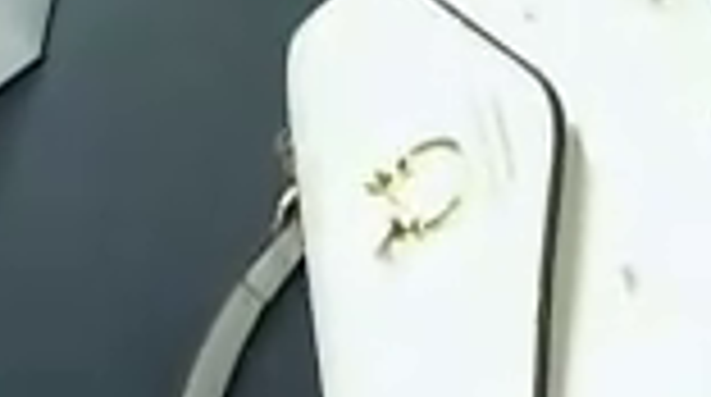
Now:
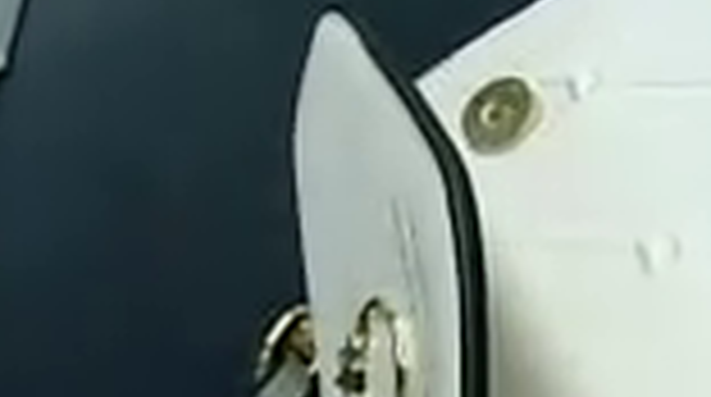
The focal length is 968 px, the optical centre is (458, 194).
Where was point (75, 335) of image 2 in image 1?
[108, 262]
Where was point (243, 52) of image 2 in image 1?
[234, 32]
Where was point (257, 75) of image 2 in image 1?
[244, 49]
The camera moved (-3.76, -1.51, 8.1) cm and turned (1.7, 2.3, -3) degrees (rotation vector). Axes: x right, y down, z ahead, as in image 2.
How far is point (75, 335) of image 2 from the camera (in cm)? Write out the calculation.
Match in image 1: (108, 262)
Lens distortion: too large to triangulate
Depth ~ 30.4 cm
